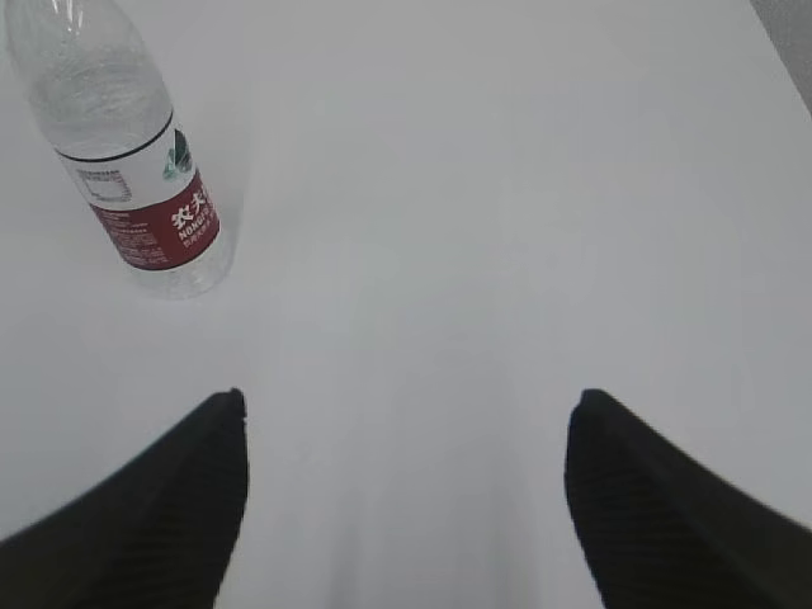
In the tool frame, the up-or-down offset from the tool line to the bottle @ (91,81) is 38 mm up.
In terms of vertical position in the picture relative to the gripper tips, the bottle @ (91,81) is further up.
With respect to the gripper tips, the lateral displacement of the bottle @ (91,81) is 135 mm to the left.
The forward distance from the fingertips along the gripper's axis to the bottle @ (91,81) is 197 mm.
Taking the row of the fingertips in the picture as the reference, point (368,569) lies below it.
